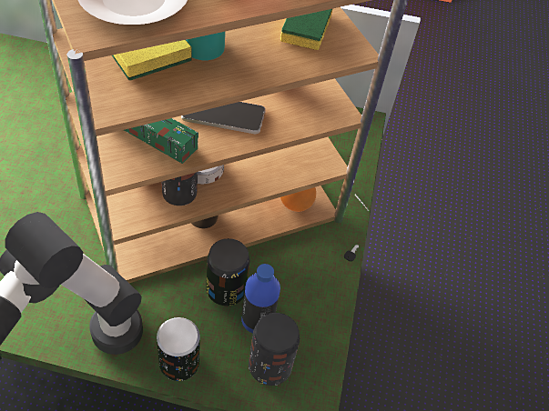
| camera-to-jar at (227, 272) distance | 1.20 m |
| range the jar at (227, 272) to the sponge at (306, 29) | 0.45 m |
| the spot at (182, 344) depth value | 1.12 m |
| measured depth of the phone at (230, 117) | 1.19 m |
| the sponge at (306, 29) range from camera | 1.11 m |
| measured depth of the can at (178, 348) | 1.11 m |
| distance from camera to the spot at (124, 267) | 1.31 m |
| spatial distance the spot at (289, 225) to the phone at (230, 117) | 0.32 m |
